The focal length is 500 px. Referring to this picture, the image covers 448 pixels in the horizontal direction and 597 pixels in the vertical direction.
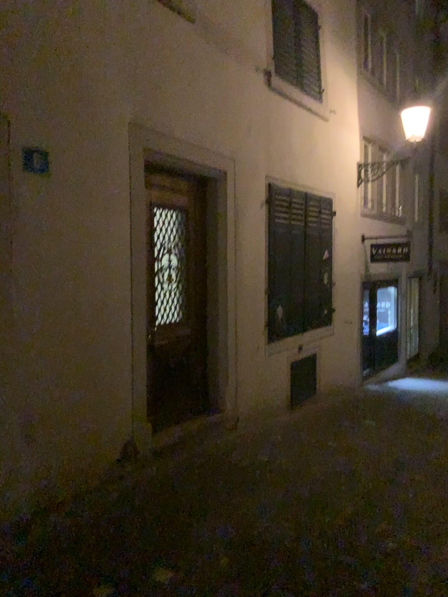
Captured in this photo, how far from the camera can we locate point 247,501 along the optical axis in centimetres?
361

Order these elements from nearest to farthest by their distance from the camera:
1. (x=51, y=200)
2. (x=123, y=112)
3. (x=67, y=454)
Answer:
(x=51, y=200) < (x=67, y=454) < (x=123, y=112)

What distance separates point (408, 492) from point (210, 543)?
5.73 feet

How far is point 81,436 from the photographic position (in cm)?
371

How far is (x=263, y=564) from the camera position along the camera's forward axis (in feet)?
9.79

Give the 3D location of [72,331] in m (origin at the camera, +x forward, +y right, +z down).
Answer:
(3.58, -1.09, 0.28)

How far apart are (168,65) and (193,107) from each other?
0.44m

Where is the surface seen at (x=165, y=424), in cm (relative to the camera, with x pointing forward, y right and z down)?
(484, -56, 129)

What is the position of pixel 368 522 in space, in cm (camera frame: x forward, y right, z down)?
(358, 105, 166)

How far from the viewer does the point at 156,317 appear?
4.88m

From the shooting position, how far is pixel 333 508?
3770 millimetres

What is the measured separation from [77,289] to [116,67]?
177 centimetres

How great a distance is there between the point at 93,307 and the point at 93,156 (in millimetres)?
1139

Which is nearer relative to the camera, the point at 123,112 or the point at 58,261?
the point at 58,261

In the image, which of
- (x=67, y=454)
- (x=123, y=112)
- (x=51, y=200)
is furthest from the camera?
(x=123, y=112)

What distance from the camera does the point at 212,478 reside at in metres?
4.14

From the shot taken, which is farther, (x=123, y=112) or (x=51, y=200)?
(x=123, y=112)

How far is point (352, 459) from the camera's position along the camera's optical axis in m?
4.46

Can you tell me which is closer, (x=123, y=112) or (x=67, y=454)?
(x=67, y=454)

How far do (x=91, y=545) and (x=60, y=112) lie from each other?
2.85 m

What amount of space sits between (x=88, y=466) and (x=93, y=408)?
0.44 m

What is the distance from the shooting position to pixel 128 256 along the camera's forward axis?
4148 mm

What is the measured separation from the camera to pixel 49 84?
331cm
